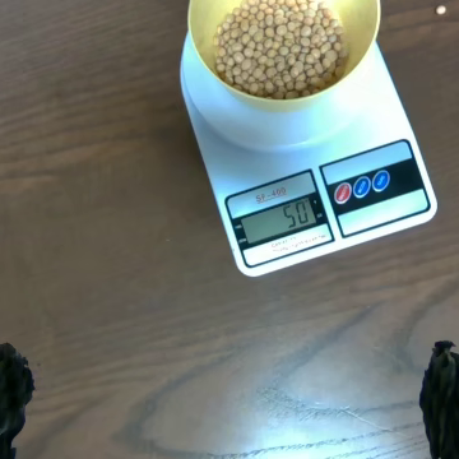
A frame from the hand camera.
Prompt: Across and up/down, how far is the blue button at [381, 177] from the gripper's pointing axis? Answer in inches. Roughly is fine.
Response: 4in to the right, then 1in down

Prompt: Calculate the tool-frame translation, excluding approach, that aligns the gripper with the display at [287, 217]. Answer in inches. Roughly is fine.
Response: 2in to the right, then 2in down

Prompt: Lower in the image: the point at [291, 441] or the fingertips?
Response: the point at [291, 441]

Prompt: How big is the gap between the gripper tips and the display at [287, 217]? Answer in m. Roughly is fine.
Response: 0.22m

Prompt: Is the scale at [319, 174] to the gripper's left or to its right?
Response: right

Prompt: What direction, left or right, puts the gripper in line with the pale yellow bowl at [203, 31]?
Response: left

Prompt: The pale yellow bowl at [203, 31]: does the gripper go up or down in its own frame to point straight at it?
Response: up

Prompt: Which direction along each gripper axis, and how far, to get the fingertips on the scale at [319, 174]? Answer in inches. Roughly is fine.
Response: 3in to the right, then 1in down, then 9in forward

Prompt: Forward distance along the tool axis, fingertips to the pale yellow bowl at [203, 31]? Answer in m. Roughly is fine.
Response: 0.24m

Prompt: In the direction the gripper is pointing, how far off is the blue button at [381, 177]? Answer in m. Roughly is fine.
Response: 0.22m

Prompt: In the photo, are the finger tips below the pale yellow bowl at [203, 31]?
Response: yes

